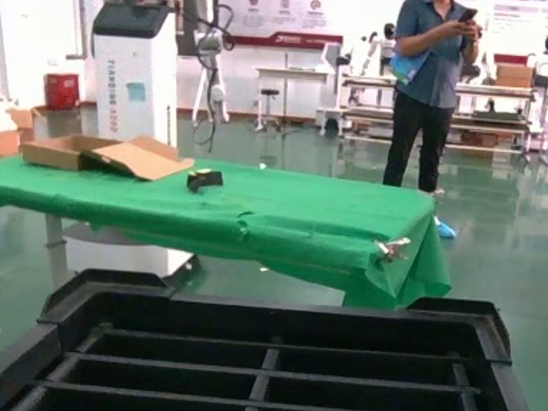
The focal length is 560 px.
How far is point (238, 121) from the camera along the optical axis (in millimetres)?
7102

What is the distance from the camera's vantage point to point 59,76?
7.033 metres

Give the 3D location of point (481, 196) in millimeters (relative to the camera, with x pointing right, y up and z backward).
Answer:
(1743, 76, -4574)

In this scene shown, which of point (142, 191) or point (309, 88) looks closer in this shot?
point (142, 191)

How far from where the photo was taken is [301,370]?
0.416 metres

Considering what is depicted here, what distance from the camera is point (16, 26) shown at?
6.690 m

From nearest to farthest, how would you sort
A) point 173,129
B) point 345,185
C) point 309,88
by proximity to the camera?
point 345,185 < point 173,129 < point 309,88

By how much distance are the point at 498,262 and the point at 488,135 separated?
3.565m

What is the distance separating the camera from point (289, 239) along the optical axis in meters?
1.122

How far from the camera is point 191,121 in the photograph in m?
6.463

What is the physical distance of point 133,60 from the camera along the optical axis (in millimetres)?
2438

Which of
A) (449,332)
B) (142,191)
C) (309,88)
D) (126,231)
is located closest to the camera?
(449,332)

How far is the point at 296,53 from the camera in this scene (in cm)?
673.4

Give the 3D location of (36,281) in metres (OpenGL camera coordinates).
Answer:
(-1.095, -0.358, -2.722)

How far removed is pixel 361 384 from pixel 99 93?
2345mm

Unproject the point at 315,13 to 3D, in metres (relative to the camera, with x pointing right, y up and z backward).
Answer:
(0.490, 2.187, -6.591)

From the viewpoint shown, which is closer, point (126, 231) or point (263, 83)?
point (126, 231)

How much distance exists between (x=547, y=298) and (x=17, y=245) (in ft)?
9.183

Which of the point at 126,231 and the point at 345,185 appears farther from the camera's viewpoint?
the point at 345,185

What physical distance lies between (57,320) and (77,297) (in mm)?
35

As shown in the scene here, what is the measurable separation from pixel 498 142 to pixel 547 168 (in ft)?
2.125

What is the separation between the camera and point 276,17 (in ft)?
21.967

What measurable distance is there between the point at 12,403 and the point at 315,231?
0.834 m
